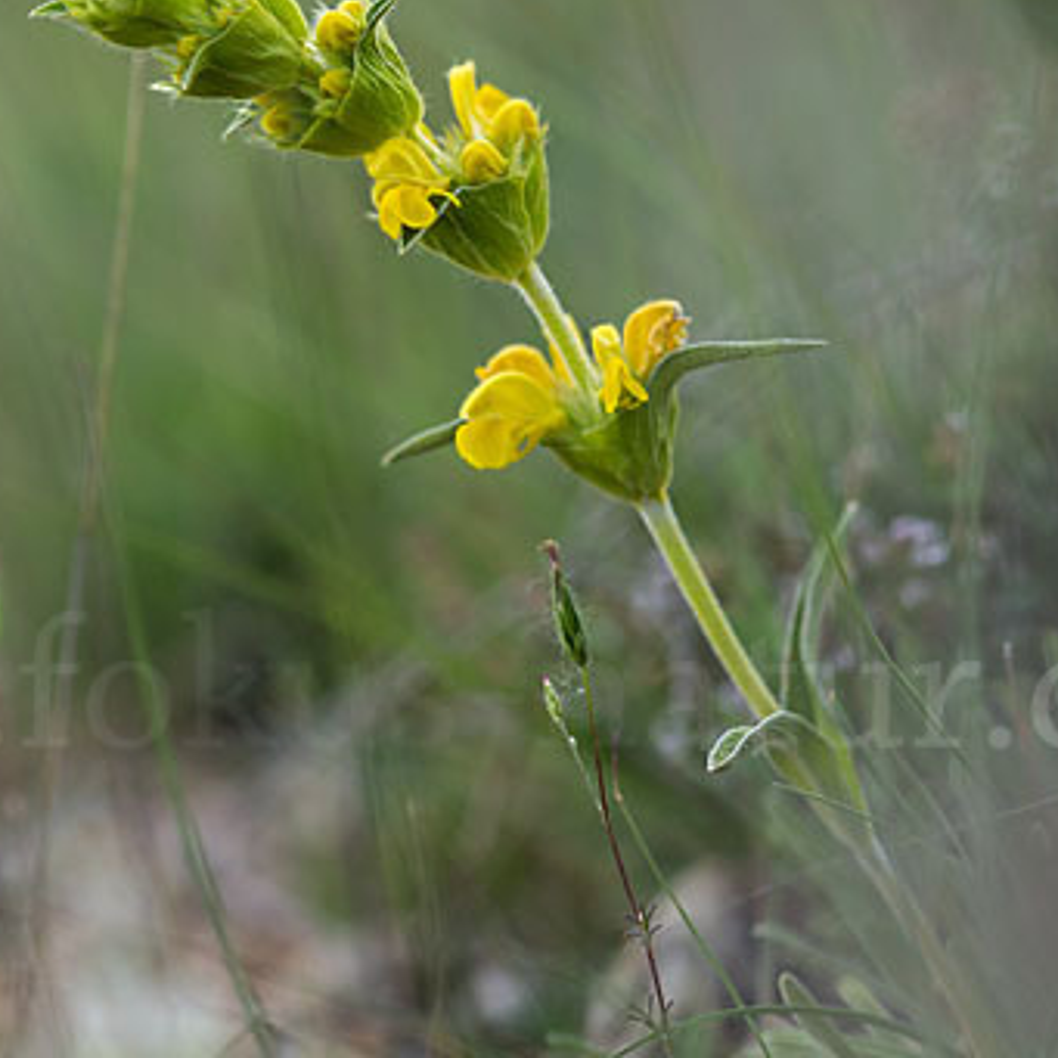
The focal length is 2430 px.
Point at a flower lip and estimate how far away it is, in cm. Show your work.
Location: (510, 407)
Edges: (473, 463), (541, 352)
Size in pixels = √((541 − 473)² + (463 − 352)²) = 130 px
Physical size ≈ 2.2 cm
Distance = focal length × physical size / size in pixels = 2430 × 2.2 / 130 = 41.1 cm
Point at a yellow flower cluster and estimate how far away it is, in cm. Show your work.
Location: (553, 392)
Edges: (454, 442), (690, 321)
Size in pixels = √((690 − 454)² + (442 − 321)²) = 265 px
Physical size ≈ 4.4 cm
Distance = focal length × physical size / size in pixels = 2430 × 4.4 / 265 = 40.3 cm
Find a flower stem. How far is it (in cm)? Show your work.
Location: (705, 603)
Edges: (646, 501), (767, 715)
Size in pixels = √((767 − 646)² + (715 − 501)²) = 246 px
Physical size ≈ 4.1 cm
Distance = focal length × physical size / size in pixels = 2430 × 4.1 / 246 = 40.5 cm
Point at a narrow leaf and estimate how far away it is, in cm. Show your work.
Location: (721, 355)
Edges: (646, 380), (820, 339)
Size in pixels = √((820 − 646)² + (380 − 339)²) = 179 px
Physical size ≈ 2.8 cm
Distance = focal length × physical size / size in pixels = 2430 × 2.8 / 179 = 38.0 cm
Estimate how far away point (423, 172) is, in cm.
40.5
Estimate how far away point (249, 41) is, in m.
0.391
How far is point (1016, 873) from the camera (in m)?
0.405
